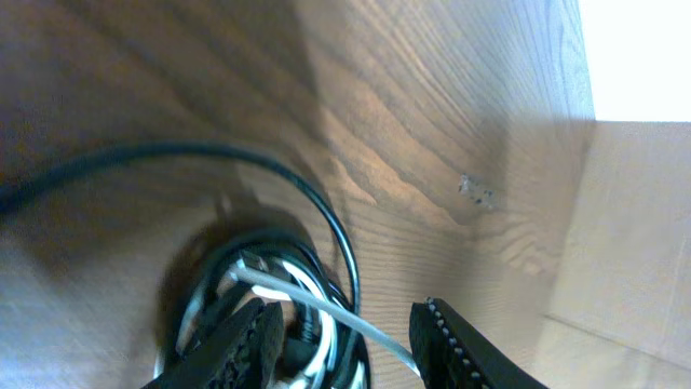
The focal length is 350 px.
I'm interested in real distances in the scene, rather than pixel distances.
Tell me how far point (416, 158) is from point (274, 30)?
4.72 inches

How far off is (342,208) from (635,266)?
680mm

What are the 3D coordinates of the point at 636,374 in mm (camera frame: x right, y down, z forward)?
(478, 297, 576)

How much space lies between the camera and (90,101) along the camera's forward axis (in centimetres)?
9.3

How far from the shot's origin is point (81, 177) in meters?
0.094

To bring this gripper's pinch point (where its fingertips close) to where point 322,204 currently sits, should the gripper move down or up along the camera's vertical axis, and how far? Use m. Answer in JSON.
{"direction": "up", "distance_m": 0.029}

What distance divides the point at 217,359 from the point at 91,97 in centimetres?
7.8

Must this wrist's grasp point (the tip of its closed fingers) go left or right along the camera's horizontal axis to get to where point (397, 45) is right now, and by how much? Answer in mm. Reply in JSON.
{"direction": "right", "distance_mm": 27}

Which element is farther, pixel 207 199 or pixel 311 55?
pixel 311 55

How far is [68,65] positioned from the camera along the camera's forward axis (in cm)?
8.8

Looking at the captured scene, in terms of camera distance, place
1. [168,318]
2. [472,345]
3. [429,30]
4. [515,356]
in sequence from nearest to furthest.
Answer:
[472,345]
[168,318]
[429,30]
[515,356]

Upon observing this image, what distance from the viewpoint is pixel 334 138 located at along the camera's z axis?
163 millimetres

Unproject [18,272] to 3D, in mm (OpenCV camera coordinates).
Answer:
(-84, 20, 88)

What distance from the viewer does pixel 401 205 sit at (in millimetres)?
217

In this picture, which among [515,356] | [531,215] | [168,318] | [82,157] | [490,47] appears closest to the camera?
[82,157]

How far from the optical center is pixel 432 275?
0.873 feet

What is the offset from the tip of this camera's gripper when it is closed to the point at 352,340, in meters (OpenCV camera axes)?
(0.003, 0.035, 0.069)

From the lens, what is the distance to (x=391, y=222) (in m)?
0.211

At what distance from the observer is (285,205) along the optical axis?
14.9cm

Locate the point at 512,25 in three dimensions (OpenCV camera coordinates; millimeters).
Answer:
(141, -145, 298)

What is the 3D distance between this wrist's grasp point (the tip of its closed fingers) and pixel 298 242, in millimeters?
62

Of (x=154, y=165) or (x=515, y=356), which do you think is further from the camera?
(x=515, y=356)

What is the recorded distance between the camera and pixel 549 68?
0.399 meters

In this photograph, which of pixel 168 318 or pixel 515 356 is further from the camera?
pixel 515 356

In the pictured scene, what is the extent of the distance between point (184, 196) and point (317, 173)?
6.1 cm

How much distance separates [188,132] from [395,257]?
0.490 feet

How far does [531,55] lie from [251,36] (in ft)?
1.058
